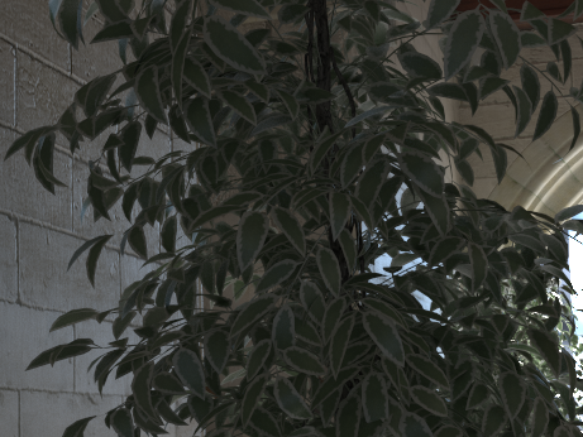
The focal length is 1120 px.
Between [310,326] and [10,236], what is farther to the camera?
[10,236]

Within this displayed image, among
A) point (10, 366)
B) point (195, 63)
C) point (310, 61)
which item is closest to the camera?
point (195, 63)

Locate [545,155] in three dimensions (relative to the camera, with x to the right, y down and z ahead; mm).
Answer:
(1283, -317, 5653)

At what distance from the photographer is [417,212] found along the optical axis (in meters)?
1.23

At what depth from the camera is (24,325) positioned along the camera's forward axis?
1796mm

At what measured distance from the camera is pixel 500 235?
1.41m

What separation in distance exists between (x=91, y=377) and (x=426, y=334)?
882mm

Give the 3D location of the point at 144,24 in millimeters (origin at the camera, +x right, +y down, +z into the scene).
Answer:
(-144, -190, 1169)

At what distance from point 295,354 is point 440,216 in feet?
0.70

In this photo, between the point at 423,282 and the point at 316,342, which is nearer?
the point at 316,342

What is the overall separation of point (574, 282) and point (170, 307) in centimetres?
626

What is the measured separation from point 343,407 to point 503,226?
0.43m

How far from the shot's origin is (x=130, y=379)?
211 centimetres

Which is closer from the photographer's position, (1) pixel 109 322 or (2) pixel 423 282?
(2) pixel 423 282

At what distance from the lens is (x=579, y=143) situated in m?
5.60

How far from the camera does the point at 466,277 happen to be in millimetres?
1552

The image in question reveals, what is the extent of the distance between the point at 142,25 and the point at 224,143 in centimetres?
25

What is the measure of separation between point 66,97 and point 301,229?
0.97m

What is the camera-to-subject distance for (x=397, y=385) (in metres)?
1.13

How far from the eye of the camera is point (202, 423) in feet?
3.82

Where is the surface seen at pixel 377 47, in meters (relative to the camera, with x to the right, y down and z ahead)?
(0.10, -0.20, 1.35)

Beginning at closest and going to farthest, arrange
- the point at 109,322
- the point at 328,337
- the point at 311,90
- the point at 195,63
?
the point at 328,337, the point at 195,63, the point at 311,90, the point at 109,322

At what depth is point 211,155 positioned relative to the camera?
133 centimetres
